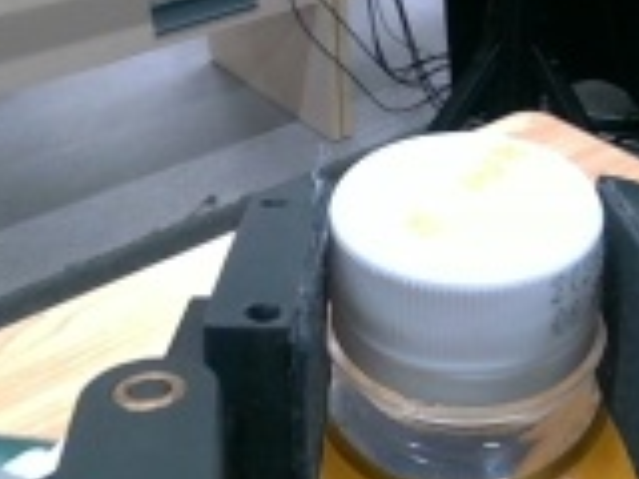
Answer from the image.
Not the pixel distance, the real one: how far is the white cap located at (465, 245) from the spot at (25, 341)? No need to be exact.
499mm
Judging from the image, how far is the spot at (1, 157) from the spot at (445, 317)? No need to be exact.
2017mm
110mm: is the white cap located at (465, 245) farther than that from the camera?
no
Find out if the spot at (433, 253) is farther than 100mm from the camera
no
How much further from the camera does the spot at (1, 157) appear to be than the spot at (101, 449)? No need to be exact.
1890mm
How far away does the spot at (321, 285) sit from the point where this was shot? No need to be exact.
85mm
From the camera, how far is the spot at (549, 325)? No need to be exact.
76mm
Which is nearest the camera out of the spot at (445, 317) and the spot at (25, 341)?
the spot at (445, 317)
